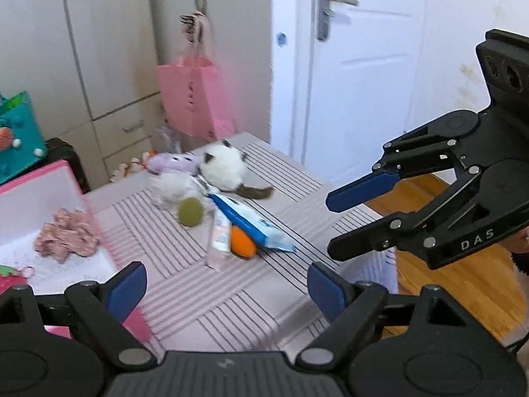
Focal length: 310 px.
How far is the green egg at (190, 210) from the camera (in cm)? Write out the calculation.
Physical size ≈ 4.6 cm
Opposite edges: (190, 197), (190, 226)
Size in the image = 226 − 197 = 29 px
Distance = focal length × physical size / size in the image = 310 × 4.6 / 29 = 49.2 cm
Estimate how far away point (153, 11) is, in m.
1.116
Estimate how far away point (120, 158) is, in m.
1.335
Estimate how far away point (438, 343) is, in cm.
5.3
